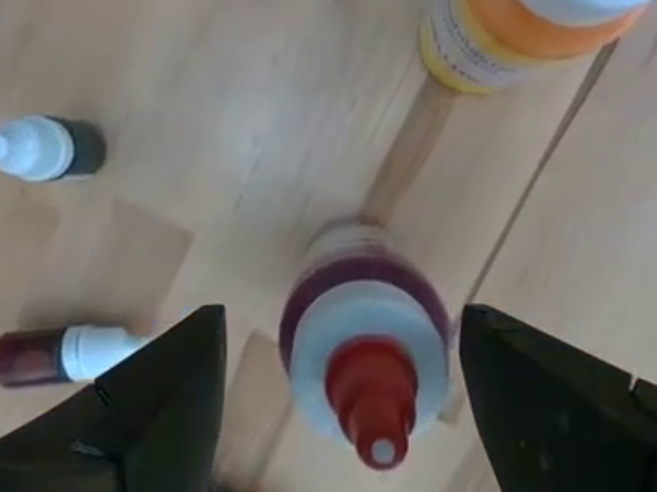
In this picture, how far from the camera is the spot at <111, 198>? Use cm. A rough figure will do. 19 cm
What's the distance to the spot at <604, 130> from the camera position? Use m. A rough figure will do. 0.19 m
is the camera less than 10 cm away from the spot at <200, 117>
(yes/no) no
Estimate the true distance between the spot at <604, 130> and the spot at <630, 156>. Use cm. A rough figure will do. 1 cm
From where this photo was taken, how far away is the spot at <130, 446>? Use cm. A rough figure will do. 6 cm
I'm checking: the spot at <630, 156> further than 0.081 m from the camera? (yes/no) yes
